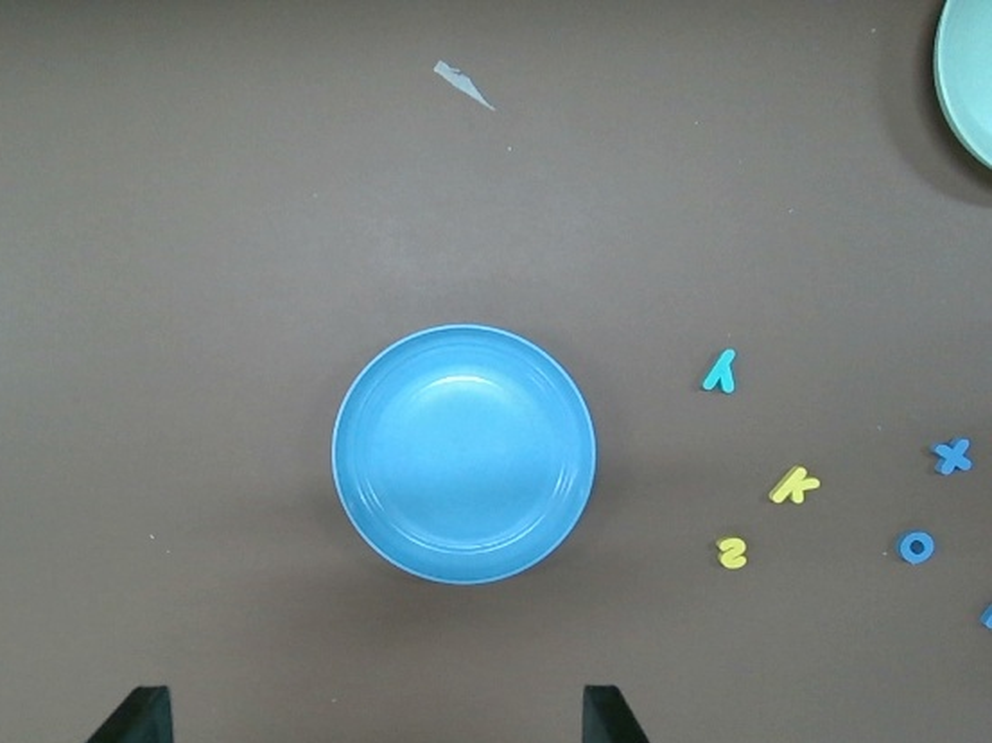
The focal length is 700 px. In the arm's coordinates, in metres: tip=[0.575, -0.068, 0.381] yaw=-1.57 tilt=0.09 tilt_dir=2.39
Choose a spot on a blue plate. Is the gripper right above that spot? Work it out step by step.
Blue plate: pixel (463, 456)
Where the gripper would land: (441, 442)
Gap right in the image ≈ 0.017 m
Gap up in the image ≈ -0.012 m
Image right, in the arm's axes = (cos(yaw), sin(yaw)) = (cos(-1.57), sin(-1.57)) = (0.001, -1.000)
Image up, in the arm's axes = (-sin(yaw), cos(yaw)) = (1.000, 0.001)
Move = gap right × image right + gap up × image up = 0.017 × (0.001, -1.000) + (-0.012) × (1.000, 0.001) = (-0.012, -0.017) m
Goal = tip + move = (0.575, -0.068) + (-0.012, -0.017) = (0.563, -0.085) m
Length of the move = √((-0.012)² + (-0.017)²) = 0.021 m
Lined up (within 0.02 m)? 0.021 ≥ 0.02, so no
